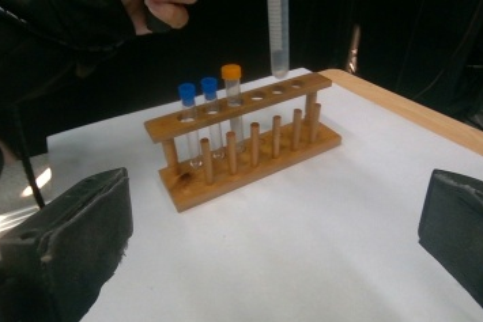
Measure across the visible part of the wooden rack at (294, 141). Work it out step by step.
Physical span ≈ 19.5 cm
Edges: (168, 164), (319, 118)
Apparent span = √((319 − 168)² + (164 − 118)²) = 158 px
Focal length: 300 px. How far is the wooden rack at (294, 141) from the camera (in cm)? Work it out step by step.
Depth = focal length × physical span / apparent span = 300 × 19.5 / 158 = 37.0 cm
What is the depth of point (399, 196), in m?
0.333
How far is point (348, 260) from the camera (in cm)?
27.3
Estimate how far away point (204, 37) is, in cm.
122.9
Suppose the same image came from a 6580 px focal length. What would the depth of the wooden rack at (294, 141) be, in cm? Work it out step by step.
Depth = focal length × physical span / apparent span = 6580 × 19.5 / 158 = 812.1 cm
